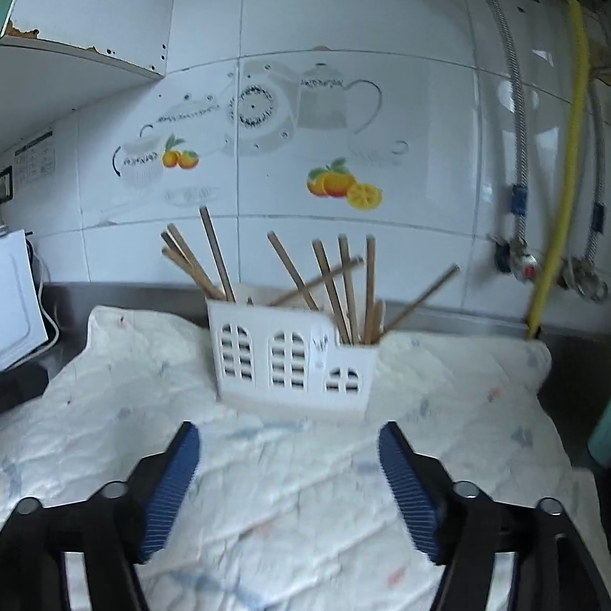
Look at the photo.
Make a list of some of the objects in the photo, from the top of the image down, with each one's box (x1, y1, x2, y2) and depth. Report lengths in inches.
1. wooden chopstick: [162, 247, 225, 300], 13.3 in
2. white plastic basket: [207, 285, 377, 420], 13.8 in

